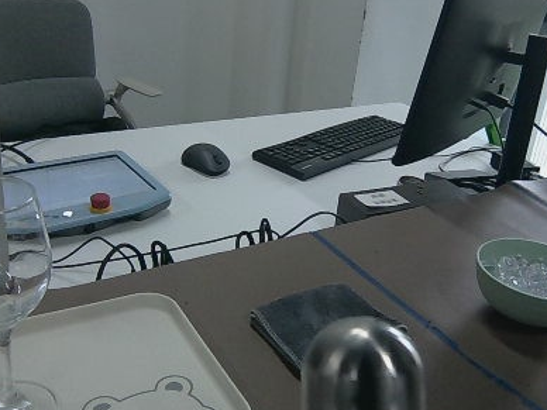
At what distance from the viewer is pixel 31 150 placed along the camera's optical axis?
125.7 centimetres

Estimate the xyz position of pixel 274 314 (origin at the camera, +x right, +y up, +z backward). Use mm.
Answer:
(1, -111, -662)

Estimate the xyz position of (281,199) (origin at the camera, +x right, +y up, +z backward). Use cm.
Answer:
(1.4, 1.0, -118.1)

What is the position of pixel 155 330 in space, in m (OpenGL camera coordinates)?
(-0.114, -0.122, -0.647)

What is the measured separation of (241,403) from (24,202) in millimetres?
238

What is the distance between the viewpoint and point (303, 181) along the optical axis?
1.263 metres

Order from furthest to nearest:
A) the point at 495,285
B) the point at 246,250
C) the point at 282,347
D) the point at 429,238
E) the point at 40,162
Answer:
the point at 40,162 → the point at 429,238 → the point at 246,250 → the point at 495,285 → the point at 282,347

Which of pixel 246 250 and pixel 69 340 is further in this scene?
pixel 246 250

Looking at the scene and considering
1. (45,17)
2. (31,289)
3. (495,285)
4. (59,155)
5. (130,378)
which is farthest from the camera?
(45,17)

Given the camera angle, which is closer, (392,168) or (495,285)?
(495,285)

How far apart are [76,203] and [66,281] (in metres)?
0.186

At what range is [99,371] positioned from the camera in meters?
0.588

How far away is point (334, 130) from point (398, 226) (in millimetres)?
636

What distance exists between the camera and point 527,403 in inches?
23.29

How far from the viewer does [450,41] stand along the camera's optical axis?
92.5 centimetres

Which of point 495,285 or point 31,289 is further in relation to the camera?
point 495,285

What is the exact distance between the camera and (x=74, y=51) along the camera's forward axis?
2126 millimetres

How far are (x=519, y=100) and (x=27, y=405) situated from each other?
0.909 metres

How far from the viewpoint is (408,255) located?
82.5 cm

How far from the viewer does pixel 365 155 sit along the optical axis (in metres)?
1.409

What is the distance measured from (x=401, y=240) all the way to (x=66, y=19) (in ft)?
5.244

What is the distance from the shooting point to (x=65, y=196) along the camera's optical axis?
1056 millimetres

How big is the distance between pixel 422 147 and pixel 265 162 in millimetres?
388
